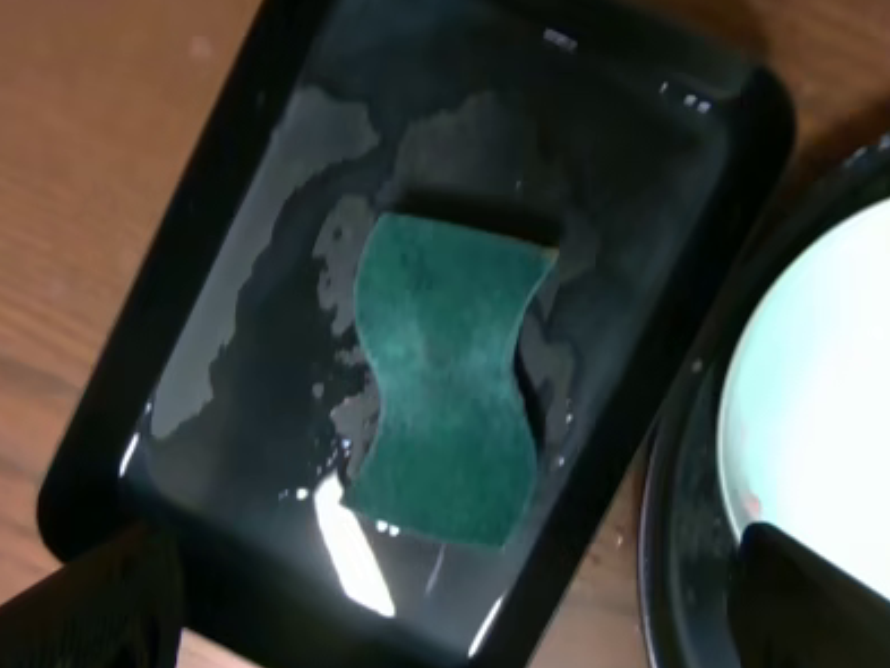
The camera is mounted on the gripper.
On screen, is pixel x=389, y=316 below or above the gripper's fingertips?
above
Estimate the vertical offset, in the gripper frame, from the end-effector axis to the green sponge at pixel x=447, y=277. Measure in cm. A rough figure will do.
4 down
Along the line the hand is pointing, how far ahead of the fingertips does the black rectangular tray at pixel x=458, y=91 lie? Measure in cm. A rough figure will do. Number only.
23
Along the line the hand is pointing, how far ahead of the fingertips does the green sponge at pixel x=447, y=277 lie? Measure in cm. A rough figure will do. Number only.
17
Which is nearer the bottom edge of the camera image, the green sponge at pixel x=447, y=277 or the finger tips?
the finger tips
